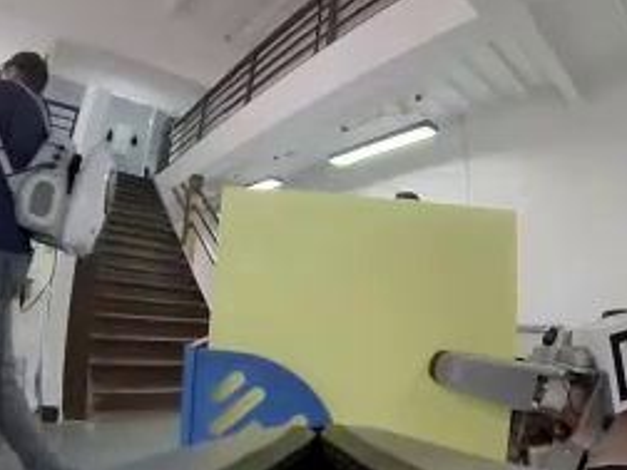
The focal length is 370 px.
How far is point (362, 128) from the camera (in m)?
3.644
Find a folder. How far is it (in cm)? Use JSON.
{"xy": [366, 322], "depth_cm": 26.4}
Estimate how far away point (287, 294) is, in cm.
26.6
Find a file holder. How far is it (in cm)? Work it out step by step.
Position in the image: (245, 399)
Opposite edges: (182, 395), (317, 395)
Size in pixels = 317 - 182 = 135 px
Physical size ≈ 9.6 cm
Distance = focal length × physical size / size in pixels = 370 × 9.6 / 135 = 26.3 cm
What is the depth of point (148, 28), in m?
6.171
